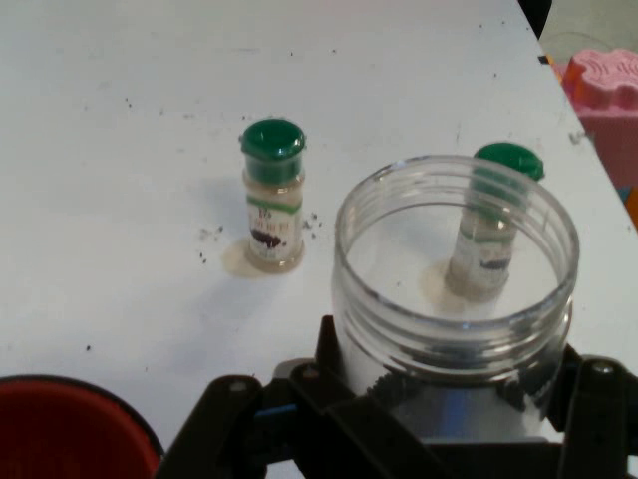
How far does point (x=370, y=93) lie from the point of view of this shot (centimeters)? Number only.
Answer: 56.0
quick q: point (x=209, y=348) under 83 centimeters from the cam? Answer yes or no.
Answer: yes
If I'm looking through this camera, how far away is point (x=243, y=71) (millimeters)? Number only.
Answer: 586
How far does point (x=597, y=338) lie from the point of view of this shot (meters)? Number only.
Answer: 0.371
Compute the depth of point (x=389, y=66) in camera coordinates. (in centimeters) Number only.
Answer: 59.1
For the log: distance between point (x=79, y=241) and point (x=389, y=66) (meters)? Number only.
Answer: 0.334
